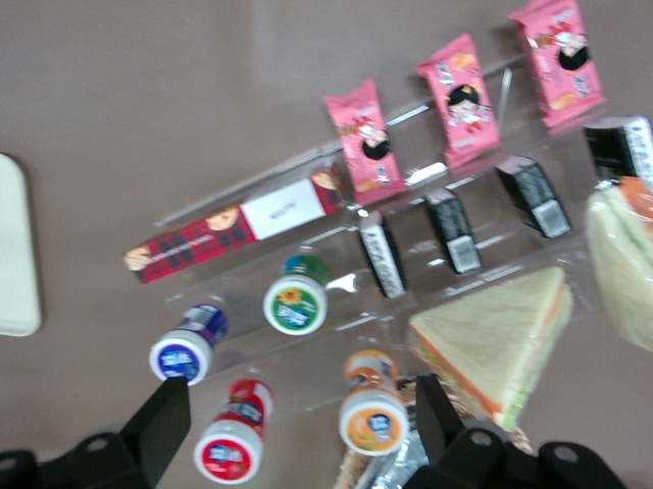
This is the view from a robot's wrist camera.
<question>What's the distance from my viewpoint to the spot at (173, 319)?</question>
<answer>The camera is separated from the spot at (173, 319) by 56.0 centimeters.</answer>
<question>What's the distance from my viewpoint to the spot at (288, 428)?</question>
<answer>The camera is separated from the spot at (288, 428) by 59.5 centimeters.</answer>
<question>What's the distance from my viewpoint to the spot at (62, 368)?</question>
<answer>The camera is separated from the spot at (62, 368) by 59.8 centimeters.</answer>
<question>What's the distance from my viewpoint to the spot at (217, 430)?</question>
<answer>The camera is separated from the spot at (217, 430) by 34.0 centimeters.</answer>
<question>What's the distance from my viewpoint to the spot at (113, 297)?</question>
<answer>The camera is separated from the spot at (113, 297) by 55.8 centimeters.</answer>
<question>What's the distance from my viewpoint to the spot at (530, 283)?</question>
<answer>The camera is separated from the spot at (530, 283) by 33.8 centimeters.</answer>
